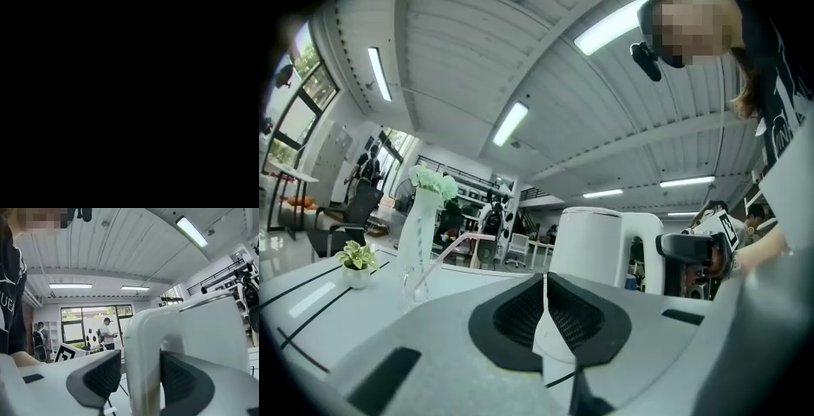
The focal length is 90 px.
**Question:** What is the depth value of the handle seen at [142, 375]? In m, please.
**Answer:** 0.08m

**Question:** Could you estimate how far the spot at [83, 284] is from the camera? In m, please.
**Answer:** 2.43m

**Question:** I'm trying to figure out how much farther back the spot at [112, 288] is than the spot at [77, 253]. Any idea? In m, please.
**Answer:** 2.05m

